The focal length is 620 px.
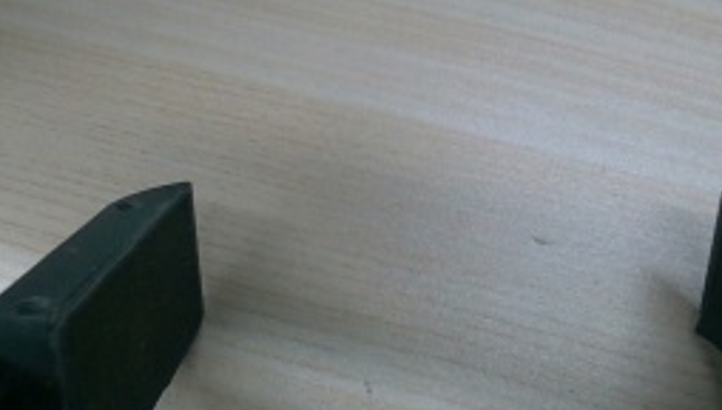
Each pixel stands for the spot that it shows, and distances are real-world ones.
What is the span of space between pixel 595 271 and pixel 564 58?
62 millimetres

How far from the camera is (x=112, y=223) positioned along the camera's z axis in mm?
88

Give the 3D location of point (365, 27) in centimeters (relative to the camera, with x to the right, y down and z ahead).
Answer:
(0.1, -5.1, 17.6)

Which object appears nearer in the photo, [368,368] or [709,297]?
[709,297]

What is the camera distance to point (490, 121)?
16.1 centimetres

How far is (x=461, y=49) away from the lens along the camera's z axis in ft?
0.562

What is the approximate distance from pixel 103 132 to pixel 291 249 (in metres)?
0.061

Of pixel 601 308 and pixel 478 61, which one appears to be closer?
pixel 601 308

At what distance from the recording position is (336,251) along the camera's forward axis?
0.486 ft

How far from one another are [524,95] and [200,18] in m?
0.095

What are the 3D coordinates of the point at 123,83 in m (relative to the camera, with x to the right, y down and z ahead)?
(-0.065, -0.033, 0.171)

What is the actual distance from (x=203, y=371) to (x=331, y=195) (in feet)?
0.164

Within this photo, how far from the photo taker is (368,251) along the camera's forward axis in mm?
148

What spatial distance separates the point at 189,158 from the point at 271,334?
51 millimetres

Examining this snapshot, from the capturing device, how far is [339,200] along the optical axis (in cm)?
15.4

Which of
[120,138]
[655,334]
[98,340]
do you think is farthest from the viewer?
[120,138]

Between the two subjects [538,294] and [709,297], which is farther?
[538,294]

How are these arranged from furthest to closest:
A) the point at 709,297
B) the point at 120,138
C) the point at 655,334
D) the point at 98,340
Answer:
the point at 120,138 → the point at 655,334 → the point at 709,297 → the point at 98,340

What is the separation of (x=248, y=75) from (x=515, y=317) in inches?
3.74

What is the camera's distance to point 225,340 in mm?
140

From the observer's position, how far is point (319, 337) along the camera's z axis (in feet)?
0.459

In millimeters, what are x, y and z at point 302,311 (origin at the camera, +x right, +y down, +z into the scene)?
(-13, 24, 143)

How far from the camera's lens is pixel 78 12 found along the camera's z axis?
7.17 inches
